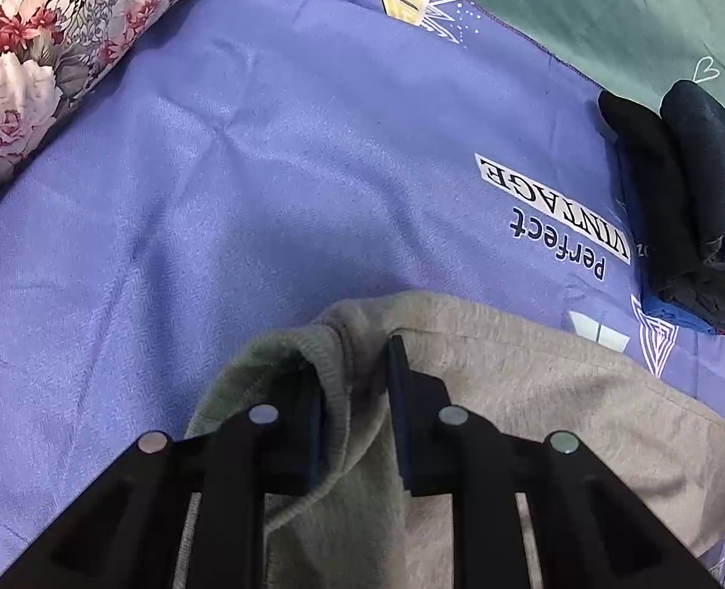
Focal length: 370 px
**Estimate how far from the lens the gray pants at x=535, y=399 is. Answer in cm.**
The gray pants at x=535, y=399 lies at roughly 17.3 centimeters from the camera.

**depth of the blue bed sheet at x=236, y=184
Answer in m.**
The camera is separated from the blue bed sheet at x=236, y=184 by 0.192 meters.

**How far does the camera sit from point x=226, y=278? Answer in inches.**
Point x=226, y=278 appears at a camera distance of 6.9 inches.

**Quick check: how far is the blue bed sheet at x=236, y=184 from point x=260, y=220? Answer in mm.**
Straight-line distance, the blue bed sheet at x=236, y=184 to point x=260, y=220: 27 millimeters.

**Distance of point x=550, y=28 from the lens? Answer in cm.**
Point x=550, y=28 lies at roughly 30.4 centimeters from the camera.

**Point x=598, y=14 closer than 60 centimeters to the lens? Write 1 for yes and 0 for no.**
1

